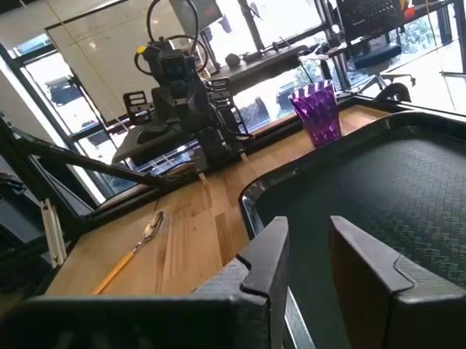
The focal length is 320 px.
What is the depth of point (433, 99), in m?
2.720
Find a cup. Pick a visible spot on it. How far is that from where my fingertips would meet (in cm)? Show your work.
Where the fingertips would meet: pixel (312, 229), depth: about 10.9 cm
Cup: pixel (313, 98), depth: about 58.2 cm
Ahead = object depth - fingertip depth = 58.2 - 10.9 = 47.3 cm
Right of the fingertips: about 4.8 cm
Down from the fingertips: about -16.2 cm
Straight-line distance = sqrt(ahead^2 + right^2 + down^2) = sqrt(47.3^2 + 4.8^2 + (-16.2)^2) = 50.2 cm
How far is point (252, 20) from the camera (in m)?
1.241
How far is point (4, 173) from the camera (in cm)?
81.0
